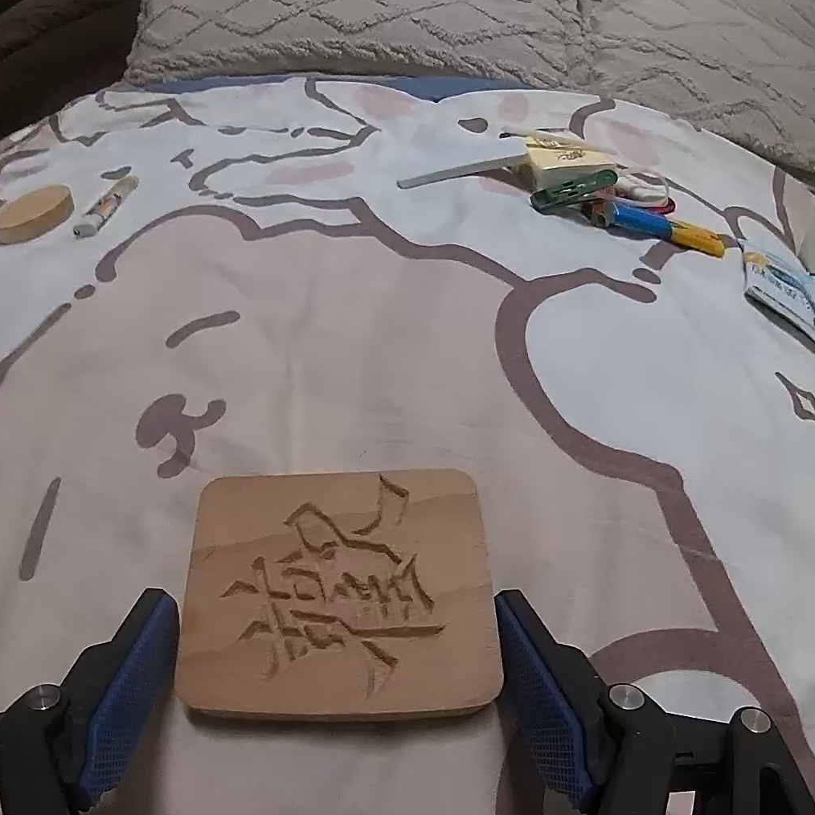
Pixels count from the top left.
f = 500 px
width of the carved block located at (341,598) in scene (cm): 6.8
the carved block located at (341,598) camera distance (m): 0.102
